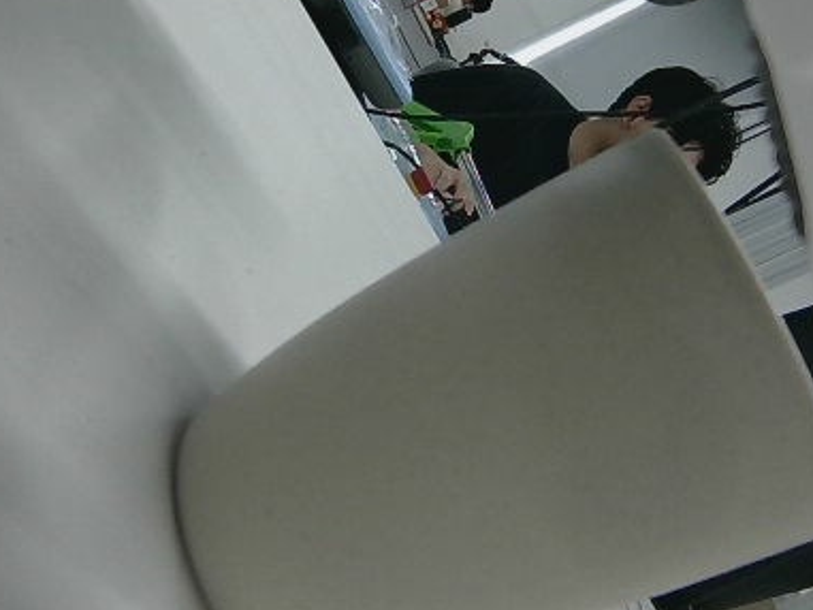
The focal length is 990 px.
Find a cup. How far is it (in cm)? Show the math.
Pixel: (515, 451)
Edges: (201, 586), (777, 317)
Size in pixels = √((777 − 201)² + (586 − 317)²) = 636 px
True size ≈ 10.6 cm
Depth = focal length × true size / size in pixels = 990 × 10.6 / 636 = 16.5 cm
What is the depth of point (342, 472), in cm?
16.0
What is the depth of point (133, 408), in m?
0.178
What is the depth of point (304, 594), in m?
0.163
